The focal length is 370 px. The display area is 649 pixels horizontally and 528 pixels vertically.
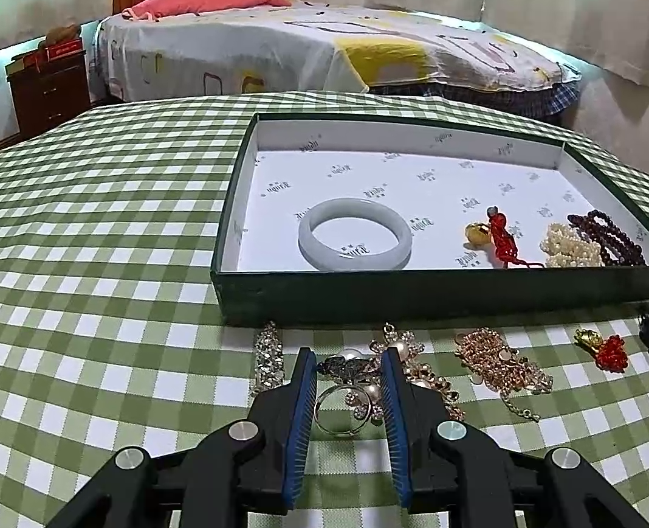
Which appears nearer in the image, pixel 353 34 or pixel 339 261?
pixel 339 261

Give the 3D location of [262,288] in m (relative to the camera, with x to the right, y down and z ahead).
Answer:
(-0.027, 0.010, 0.159)

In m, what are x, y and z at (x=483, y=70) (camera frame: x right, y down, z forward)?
(0.391, -0.490, 0.790)

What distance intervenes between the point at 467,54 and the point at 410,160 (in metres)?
0.75

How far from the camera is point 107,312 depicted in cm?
17.8

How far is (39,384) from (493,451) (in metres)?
0.19

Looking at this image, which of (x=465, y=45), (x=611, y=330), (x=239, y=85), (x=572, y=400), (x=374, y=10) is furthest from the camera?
(x=374, y=10)

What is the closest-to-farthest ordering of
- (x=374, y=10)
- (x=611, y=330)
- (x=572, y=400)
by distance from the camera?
(x=572, y=400), (x=611, y=330), (x=374, y=10)

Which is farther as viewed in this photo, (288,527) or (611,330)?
(611,330)

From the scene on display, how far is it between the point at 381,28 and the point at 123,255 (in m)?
0.88

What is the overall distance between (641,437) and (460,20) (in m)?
2.04

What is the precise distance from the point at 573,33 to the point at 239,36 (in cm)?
141.5

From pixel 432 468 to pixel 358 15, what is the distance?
1.52 metres

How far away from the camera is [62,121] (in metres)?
1.56

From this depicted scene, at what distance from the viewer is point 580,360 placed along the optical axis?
166 millimetres

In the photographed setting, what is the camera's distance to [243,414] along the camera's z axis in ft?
0.47

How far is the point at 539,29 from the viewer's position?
4.048 feet

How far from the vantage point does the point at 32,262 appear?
202mm

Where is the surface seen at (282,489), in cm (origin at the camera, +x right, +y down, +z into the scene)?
(-0.9, 4.3, 6.2)

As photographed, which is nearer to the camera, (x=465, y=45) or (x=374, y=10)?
(x=465, y=45)

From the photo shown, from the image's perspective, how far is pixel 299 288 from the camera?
16.0 centimetres

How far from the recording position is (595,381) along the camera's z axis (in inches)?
6.08

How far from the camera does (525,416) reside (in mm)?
142
